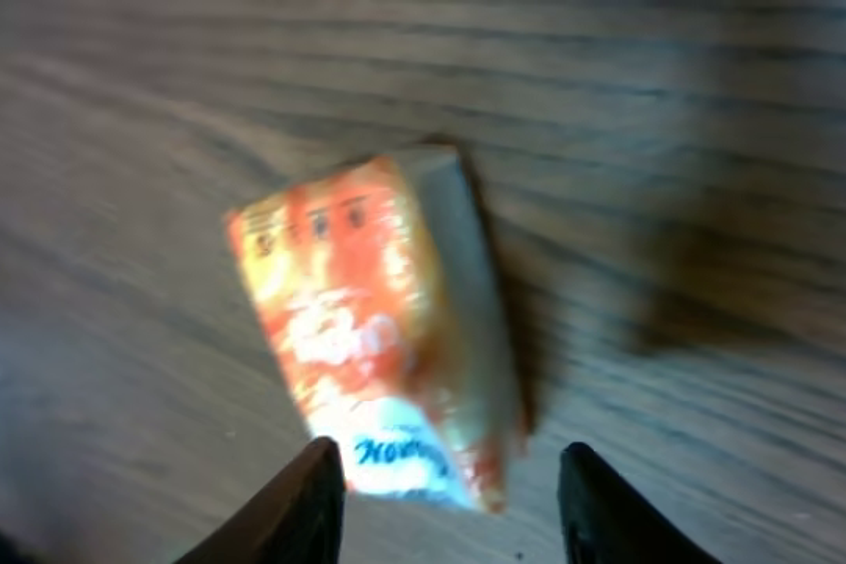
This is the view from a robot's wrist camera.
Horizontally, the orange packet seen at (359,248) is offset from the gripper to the left.
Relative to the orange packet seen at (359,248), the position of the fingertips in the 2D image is lower.
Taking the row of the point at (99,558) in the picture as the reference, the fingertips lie above it.
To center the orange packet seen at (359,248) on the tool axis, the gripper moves 19 mm to the left and 38 mm up.
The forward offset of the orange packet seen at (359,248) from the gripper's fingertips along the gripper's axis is 15 mm.
